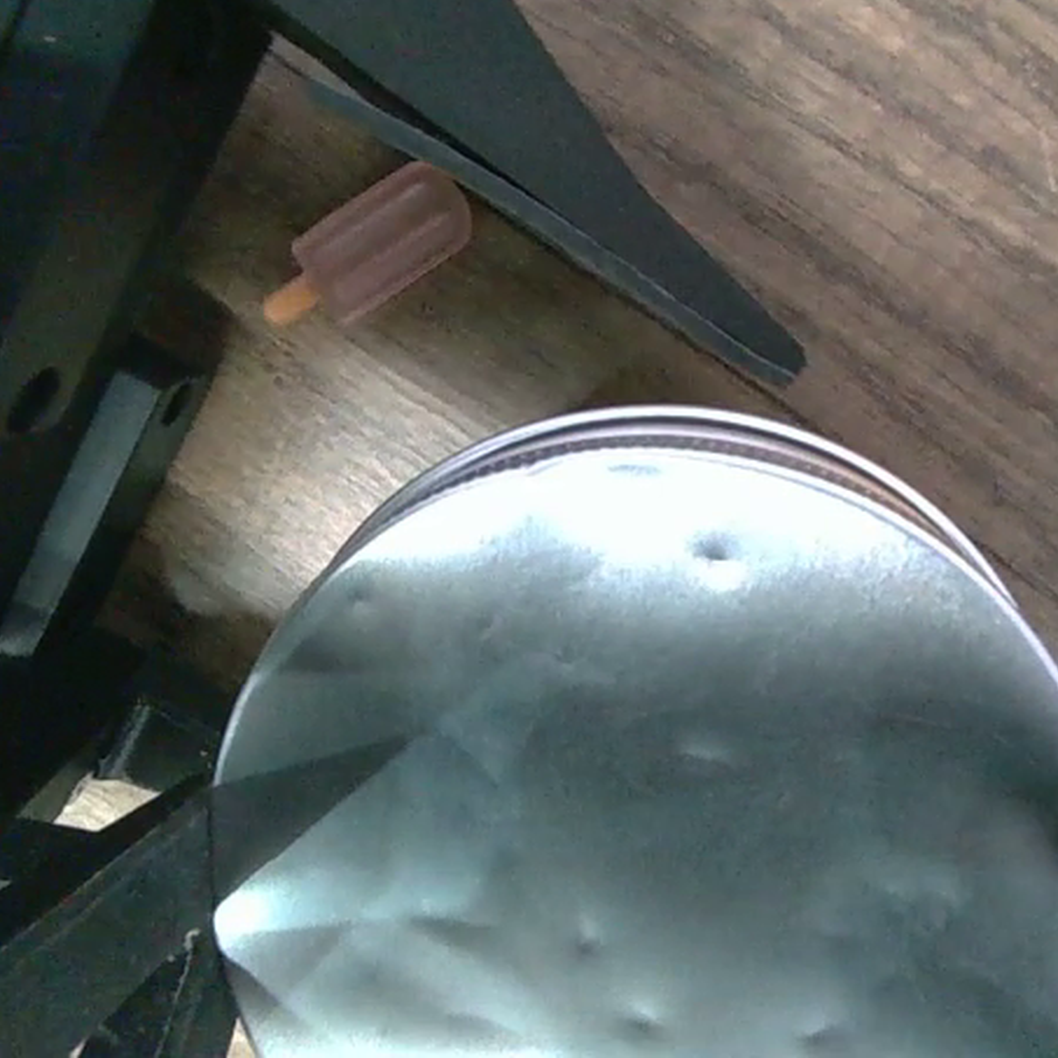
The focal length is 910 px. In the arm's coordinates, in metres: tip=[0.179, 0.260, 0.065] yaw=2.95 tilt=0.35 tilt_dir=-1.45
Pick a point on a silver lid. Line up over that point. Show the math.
Silver lid: at (655, 741)
Spot straight below the gripper: (647, 826)
Gap right in the picture ~ 0.002 m
Gap up in the picture ~ 0.015 m
Picture right, in the arm's axes = (cos(yaw), sin(yaw)) = (cos(2.95), sin(2.95)) = (-0.982, 0.190)
Picture up, in the arm's axes = (-sin(yaw), cos(yaw)) = (-0.190, -0.982)
Move = gap right * picture right + gap up * picture up = 0.002 * (-0.982, 0.190) + 0.015 * (-0.190, -0.982) = (-0.005, -0.014) m
Goal = tip + move = (0.179, 0.260) + (-0.005, -0.014) = (0.174, 0.246) m
Length of the move = sqrt((-0.005)**2 + (-0.014)**2) = 0.015 m
Already lined up (within 0.02 m)? 0.015 < 0.02, so yes
